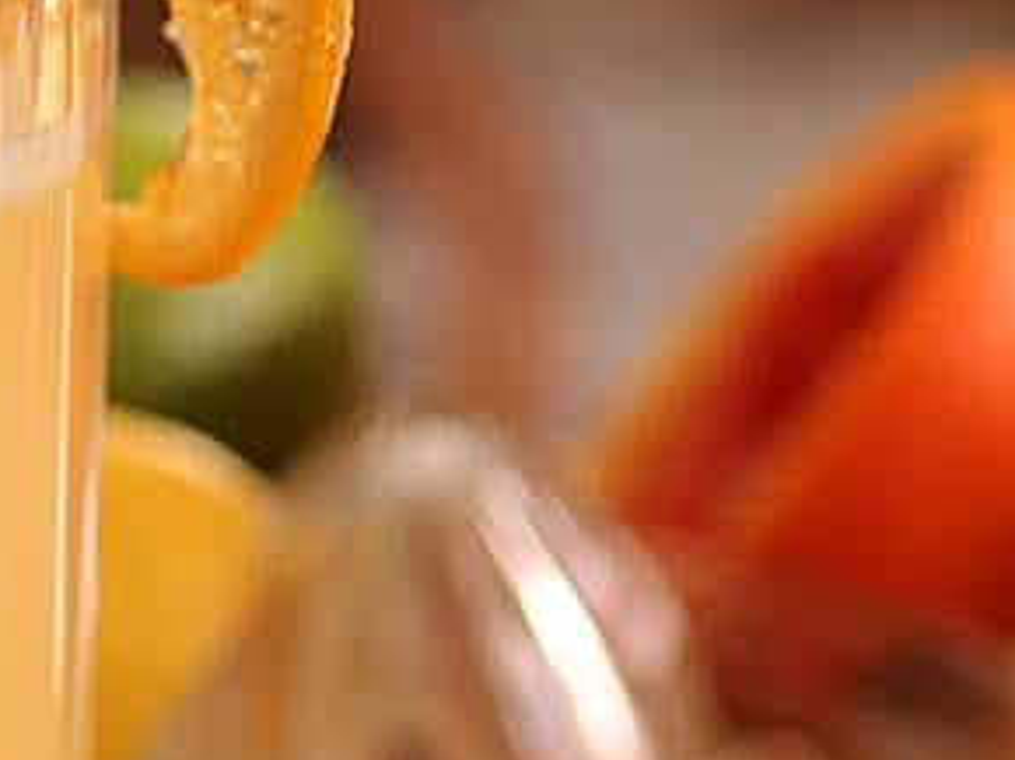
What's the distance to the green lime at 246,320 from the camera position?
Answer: 76.0 cm
